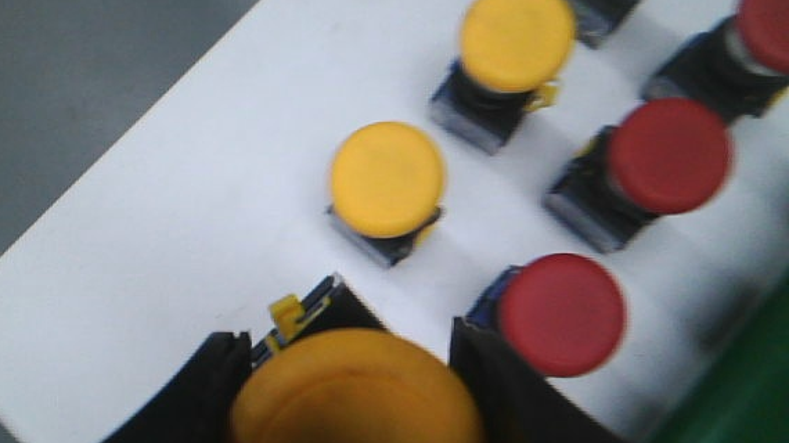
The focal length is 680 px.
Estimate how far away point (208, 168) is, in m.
0.296
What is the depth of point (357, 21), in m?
0.308
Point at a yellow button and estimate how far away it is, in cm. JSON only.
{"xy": [388, 169], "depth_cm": 21.6}
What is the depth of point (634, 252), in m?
0.284
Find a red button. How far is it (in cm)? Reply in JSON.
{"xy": [562, 308], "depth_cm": 20.6}
